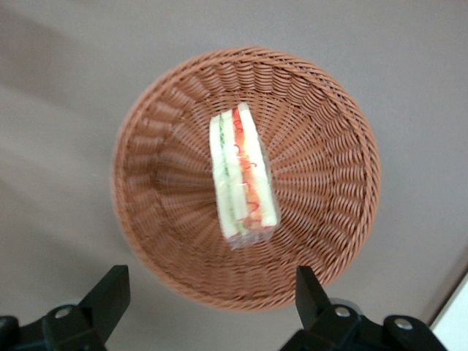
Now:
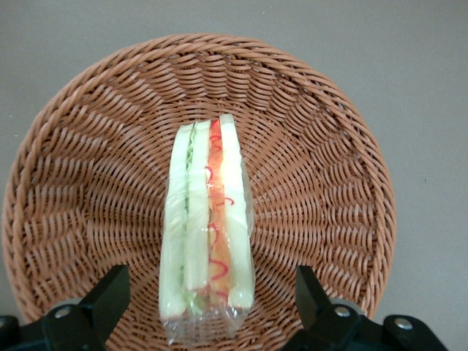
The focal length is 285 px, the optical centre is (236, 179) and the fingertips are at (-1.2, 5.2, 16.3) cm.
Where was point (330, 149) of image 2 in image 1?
[323, 112]
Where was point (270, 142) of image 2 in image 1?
[279, 116]
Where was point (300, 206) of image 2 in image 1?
[309, 159]
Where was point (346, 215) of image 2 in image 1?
[344, 160]
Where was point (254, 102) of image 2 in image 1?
[261, 88]
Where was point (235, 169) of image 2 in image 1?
[254, 142]
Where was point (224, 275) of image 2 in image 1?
[256, 209]
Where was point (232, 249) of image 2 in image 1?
[259, 193]
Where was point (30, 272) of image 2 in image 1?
[135, 233]
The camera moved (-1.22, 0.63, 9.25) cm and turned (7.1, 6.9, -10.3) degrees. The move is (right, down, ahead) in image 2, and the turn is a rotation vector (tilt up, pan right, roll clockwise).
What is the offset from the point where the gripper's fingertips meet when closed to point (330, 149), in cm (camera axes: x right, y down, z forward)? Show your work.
In image 1: (323, 112)
Lens distortion: small
With the camera's turn undone = (323, 112) rotated by (-7.1, -6.9, 10.3) degrees = (292, 162)
Disparity in x = 292 - 330 = -38 px
Pixels from centre = 292 - 236 = 56 px
Depth = (focal length · move right - pixels from centre · move ahead) / disparity = (285 · (-1.22) - 56 · 9.25) / (-38) = (-347.7 - 518) / (-38) = -865.7 / (-38) = 22.8 cm
Right of the camera = (x - centre x) · depth / focal length = (330 - 236) · 22.8 / 285 = 7.5 cm
Down from the camera = (y - centre y) · depth / focal length = (149 - 179) · 22.8 / 285 = -2.4 cm
From the fingertips = (right, down, depth) - fingertips = (7.5, -2.4, 22.8) - (-1.2, 5.2, 16.3) = (8.7, -7.6, 6.5) cm
Between the fingers? no
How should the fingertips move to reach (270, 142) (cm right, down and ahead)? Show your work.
In image 1: (279, 116)
Lens distortion: small
With the camera's turn undone = (279, 116) rotated by (-7.1, -6.9, 10.3) degrees = (251, 158)
Disparity in x = 251 - 270 = -19 px
Pixels from centre = 251 - 236 = 15 px
Depth = (focal length · move right - pixels from centre · move ahead) / disparity = (285 · (-1.22) - 15 · 9.25) / (-19) = (-347.7 - 138.75) / (-19) = -486.45 / (-19) = 25.6 cm
Right of the camera = (x - centre x) · depth / focal length = (270 - 236) · 25.6 / 285 = 3.1 cm
Down from the camera = (y - centre y) · depth / focal length = (142 - 179) · 25.6 / 285 = -3.3 cm
From the fingertips = (right, down, depth) - fingertips = (3.1, -3.3, 25.6) - (-1.2, 5.2, 16.3) = (4.3, -8.5, 9.3) cm
Between the fingers? no
